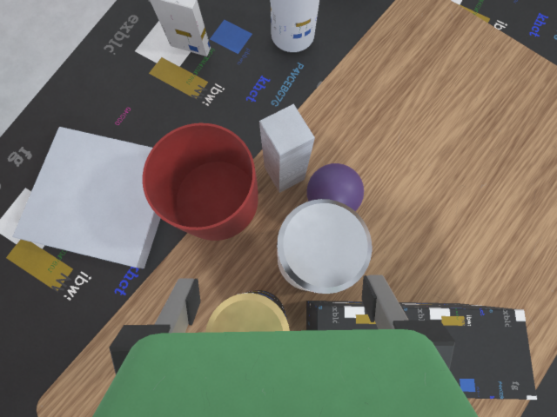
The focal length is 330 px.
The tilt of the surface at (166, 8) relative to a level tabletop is 90°.
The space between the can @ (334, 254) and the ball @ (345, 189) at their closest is 0.8 centimetres.
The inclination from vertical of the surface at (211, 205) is 90°.
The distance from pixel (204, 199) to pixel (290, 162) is 12.0 centimetres.
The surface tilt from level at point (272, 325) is 0°.
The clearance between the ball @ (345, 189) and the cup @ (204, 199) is 4.9 centimetres.
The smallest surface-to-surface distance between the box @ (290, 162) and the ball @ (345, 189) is 0.8 centimetres.
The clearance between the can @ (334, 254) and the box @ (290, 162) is 4.4 centimetres.
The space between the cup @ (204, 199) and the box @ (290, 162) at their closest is 1.6 centimetres.
